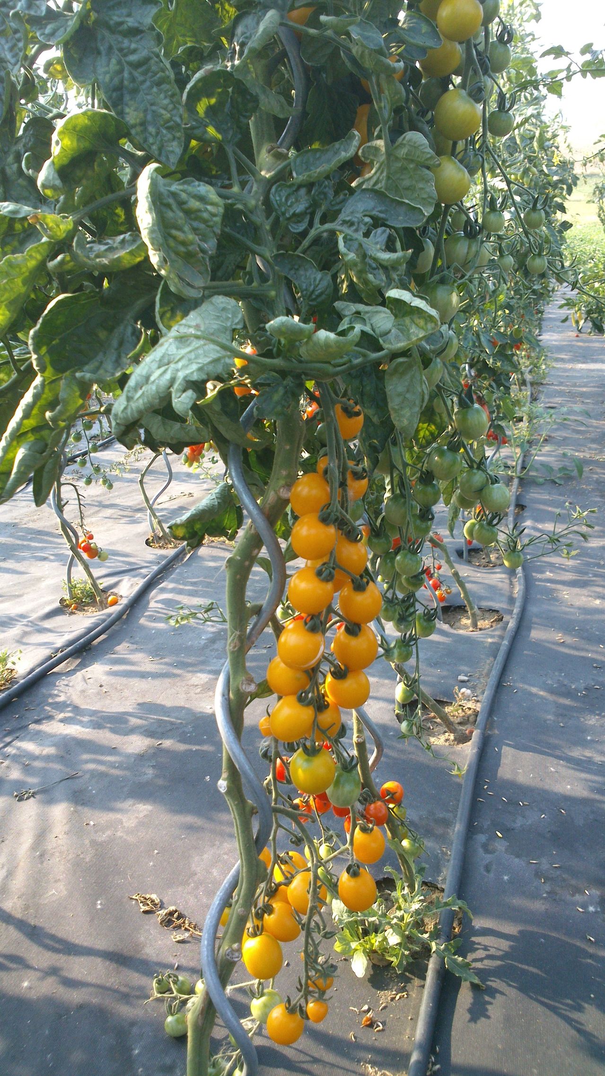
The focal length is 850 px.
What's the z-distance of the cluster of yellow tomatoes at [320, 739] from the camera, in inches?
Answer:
Approximately 22.7 in.
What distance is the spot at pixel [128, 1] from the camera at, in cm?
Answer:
Somewhere near 42.3 cm.
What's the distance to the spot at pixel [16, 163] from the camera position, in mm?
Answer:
That's 469 mm.
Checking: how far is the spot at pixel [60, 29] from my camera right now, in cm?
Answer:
It's about 42.7 cm away.
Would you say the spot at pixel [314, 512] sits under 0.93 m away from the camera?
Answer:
yes
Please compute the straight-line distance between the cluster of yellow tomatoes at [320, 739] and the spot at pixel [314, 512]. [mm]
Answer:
approx 163 mm
